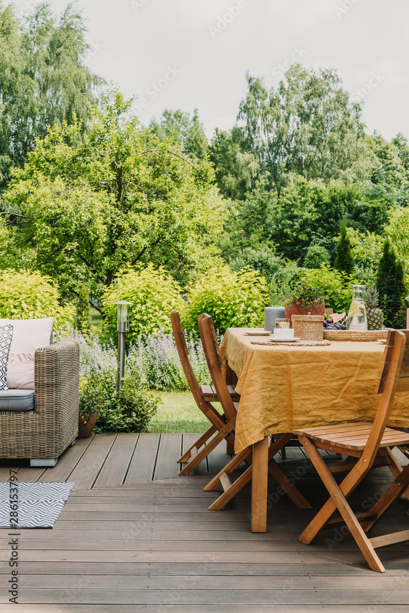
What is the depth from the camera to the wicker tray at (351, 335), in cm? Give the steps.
Edge pixels: (323, 335), (387, 335)
Physical span across the line of sight ≈ 32.9 cm
Span in pixels = 387 − 323 = 64 px
Focal length ≈ 540 px
Distance = focal length × physical span ÷ span in pixels = 540 × 32.9 ÷ 64 = 277.6 cm
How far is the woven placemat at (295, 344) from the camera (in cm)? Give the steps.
Edge pixels: (251, 343), (331, 343)
Physical span across the line of sight ≈ 37.4 cm
Span in pixels = 331 − 251 = 80 px
Distance = focal length × physical span ÷ span in pixels = 540 × 37.4 ÷ 80 = 252.4 cm
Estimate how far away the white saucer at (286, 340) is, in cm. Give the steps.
Edge pixels: (268, 339), (300, 340)
Physical span across the line of sight ≈ 15.3 cm
Span in pixels = √((300 − 268)² + (340 − 339)²) = 32 px
Distance = focal length × physical span ÷ span in pixels = 540 × 15.3 ÷ 32 = 258.2 cm
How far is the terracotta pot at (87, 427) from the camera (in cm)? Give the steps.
Edge pixels: (88, 414), (88, 436)
Physical span across the line of sight ≈ 16.4 cm
Span in pixels = 436 − 414 = 22 px
Distance = focal length × physical span ÷ span in pixels = 540 × 16.4 ÷ 22 = 402.5 cm
